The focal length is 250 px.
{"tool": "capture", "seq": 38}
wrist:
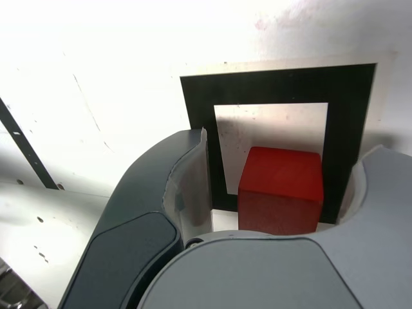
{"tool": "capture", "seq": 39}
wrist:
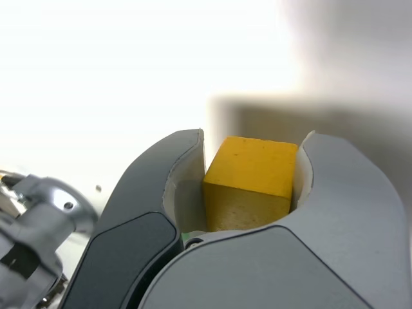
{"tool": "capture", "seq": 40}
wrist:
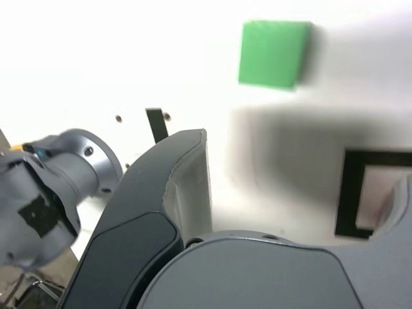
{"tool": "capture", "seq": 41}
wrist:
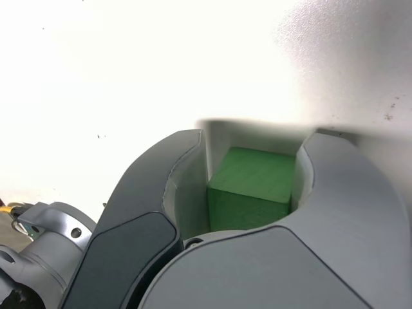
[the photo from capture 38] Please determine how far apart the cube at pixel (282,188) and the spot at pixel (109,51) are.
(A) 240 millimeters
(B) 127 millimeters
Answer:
B
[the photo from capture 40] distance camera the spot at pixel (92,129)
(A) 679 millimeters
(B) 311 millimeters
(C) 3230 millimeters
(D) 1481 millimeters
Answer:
B
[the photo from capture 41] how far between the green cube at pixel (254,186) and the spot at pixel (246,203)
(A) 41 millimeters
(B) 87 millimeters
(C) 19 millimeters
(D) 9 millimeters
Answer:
D
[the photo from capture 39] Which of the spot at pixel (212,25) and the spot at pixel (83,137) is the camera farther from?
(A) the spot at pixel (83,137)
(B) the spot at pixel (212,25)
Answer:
A
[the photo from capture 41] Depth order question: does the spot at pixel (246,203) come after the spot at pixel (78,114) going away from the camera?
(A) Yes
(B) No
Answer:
B
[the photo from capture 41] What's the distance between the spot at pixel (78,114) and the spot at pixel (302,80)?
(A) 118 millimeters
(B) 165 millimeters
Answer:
B
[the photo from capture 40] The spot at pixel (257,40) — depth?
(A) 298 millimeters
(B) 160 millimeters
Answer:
B
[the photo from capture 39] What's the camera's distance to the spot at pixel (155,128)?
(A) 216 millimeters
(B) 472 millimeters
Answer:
A
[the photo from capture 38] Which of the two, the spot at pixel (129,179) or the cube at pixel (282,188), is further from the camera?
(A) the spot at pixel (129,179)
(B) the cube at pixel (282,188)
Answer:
B
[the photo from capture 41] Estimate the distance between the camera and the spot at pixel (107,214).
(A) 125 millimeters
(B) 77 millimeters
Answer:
B
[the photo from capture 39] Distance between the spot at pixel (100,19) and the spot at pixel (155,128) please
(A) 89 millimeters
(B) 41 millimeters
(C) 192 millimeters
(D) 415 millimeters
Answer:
A
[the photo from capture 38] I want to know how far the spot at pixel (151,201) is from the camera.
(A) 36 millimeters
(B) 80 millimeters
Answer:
B
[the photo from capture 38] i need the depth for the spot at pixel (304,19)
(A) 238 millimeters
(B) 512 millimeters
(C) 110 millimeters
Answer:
C
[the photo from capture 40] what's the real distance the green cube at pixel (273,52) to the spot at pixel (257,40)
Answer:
13 millimeters.
